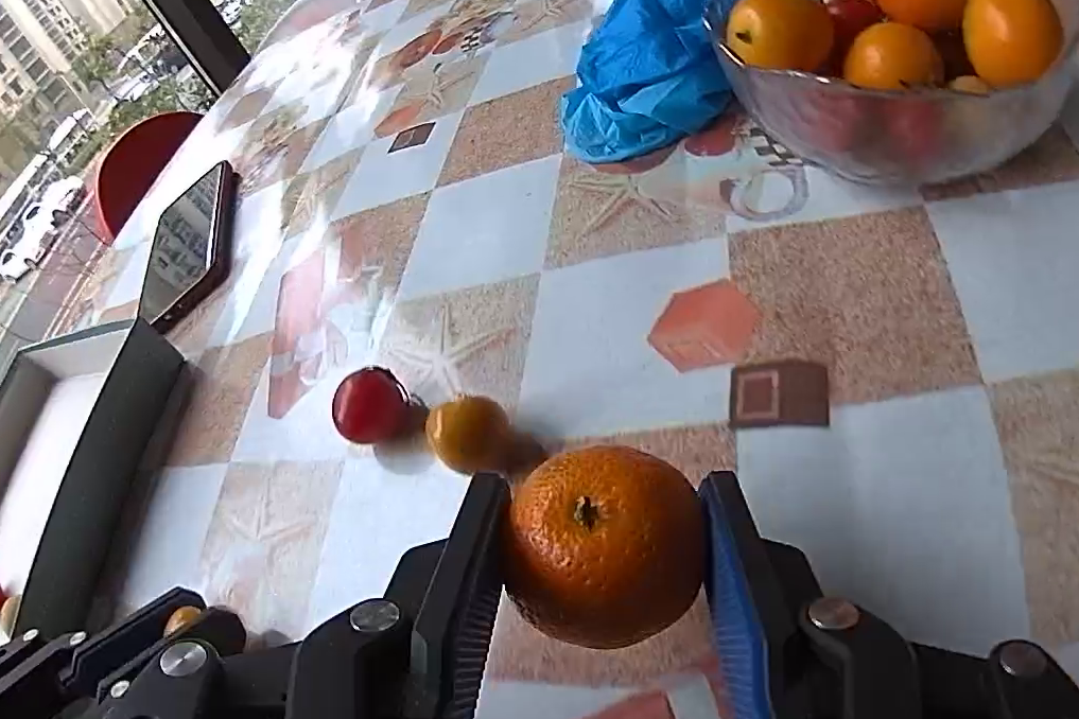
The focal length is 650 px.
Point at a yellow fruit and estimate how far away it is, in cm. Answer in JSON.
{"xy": [466, 430], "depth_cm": 16.4}
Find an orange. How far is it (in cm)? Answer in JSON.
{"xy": [607, 530], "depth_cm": 10.0}
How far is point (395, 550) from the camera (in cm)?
17.2
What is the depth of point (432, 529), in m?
0.172
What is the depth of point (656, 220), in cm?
21.5
